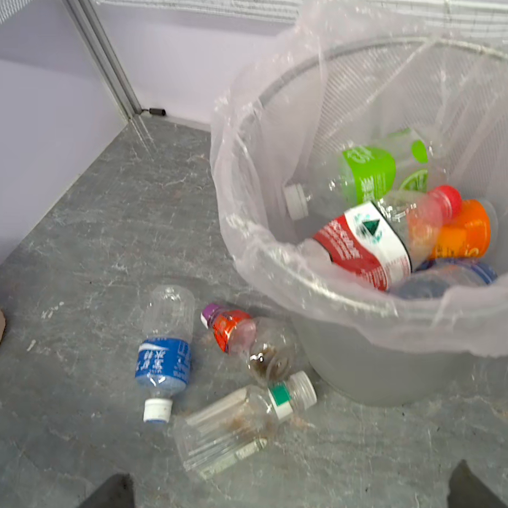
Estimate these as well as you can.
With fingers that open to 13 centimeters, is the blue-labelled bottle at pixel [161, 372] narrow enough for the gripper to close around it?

Yes

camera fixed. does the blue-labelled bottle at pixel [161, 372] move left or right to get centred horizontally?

Right

